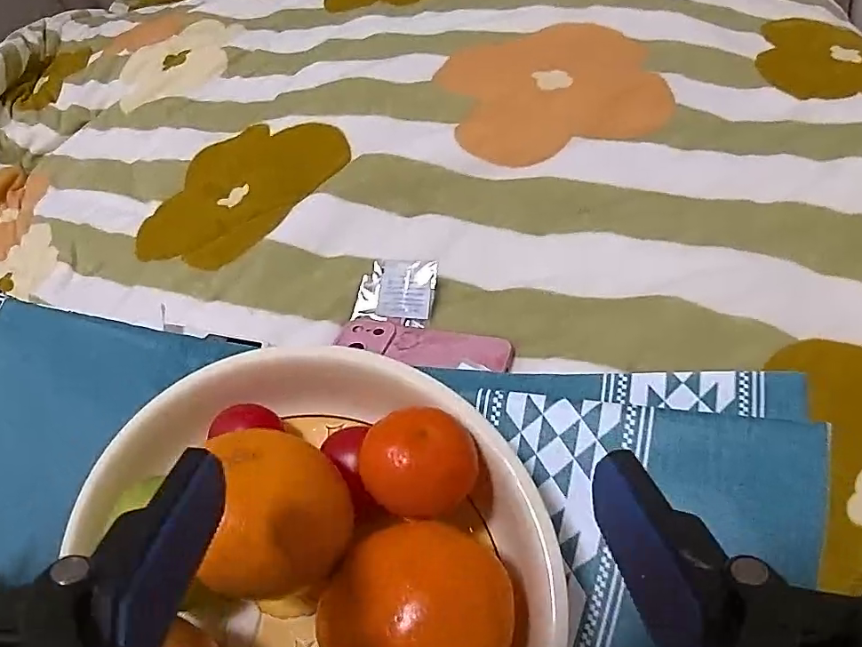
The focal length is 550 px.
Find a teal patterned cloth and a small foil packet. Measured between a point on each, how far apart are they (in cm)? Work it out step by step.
Teal patterned cloth: pixel (11, 399), depth ≈ 29.6 cm
Small foil packet: pixel (395, 291), depth ≈ 49.1 cm
Gap across the image ≈ 27.1 cm
Depth gap = 49.1 − 29.6 = 19.5 cm
Distance = √(gap across the image² + depth gap²) = √(27.1² + 19.5²) = 33.4 cm
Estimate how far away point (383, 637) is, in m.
0.127
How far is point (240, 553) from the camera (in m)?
0.136
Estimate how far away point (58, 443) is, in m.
0.266
